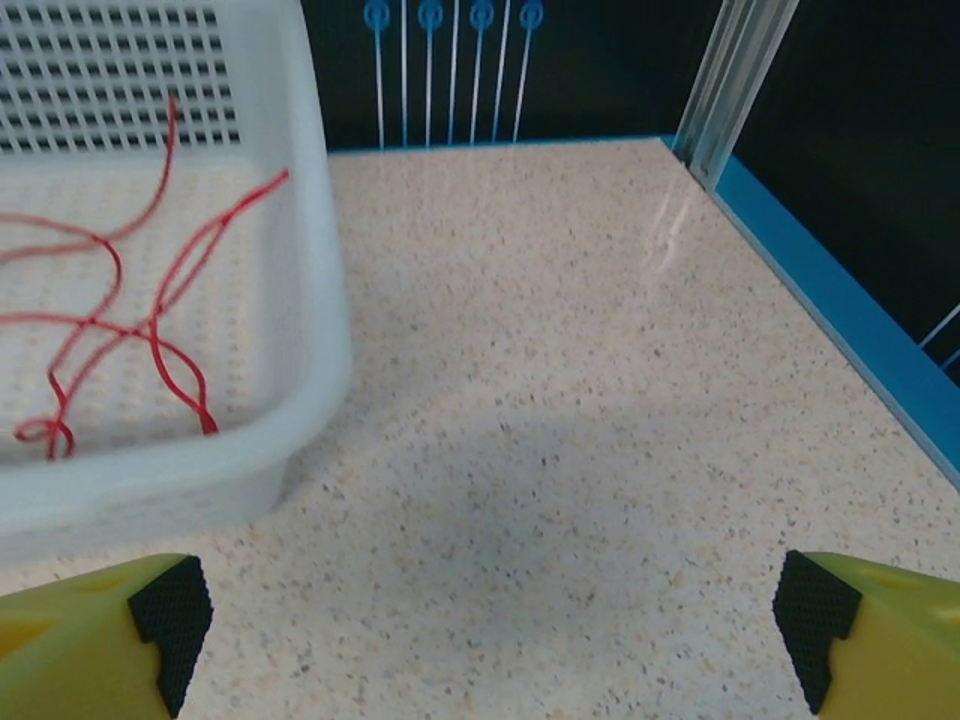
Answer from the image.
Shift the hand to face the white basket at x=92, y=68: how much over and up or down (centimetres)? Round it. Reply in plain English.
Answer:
Aiming the tool tip at the white basket without moving forward requires 24 centimetres left and 8 centimetres up.
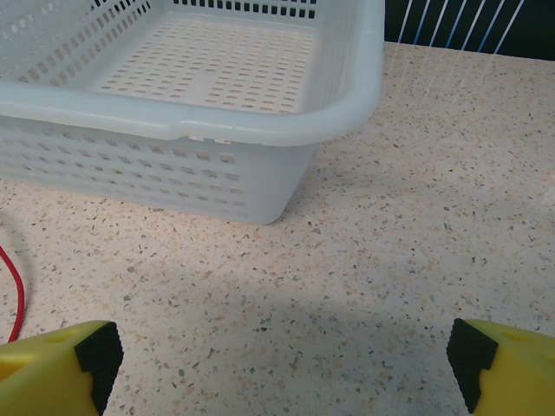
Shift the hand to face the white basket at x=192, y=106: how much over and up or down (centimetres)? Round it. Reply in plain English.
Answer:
Aiming the tool tip at the white basket without moving forward requires 3 centimetres left and 5 centimetres up.
